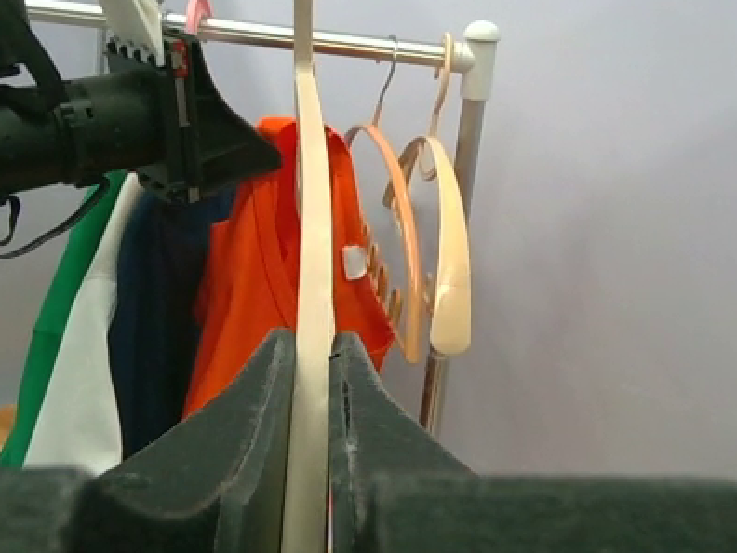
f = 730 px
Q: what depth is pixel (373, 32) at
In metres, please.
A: 0.849 metres
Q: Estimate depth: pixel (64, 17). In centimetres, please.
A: 61.6 centimetres
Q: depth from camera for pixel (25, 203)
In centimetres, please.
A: 99.7 centimetres
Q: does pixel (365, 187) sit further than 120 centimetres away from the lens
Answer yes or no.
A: no
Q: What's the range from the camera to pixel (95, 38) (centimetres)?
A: 102.6 centimetres
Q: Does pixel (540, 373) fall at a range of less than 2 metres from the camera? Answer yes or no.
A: yes
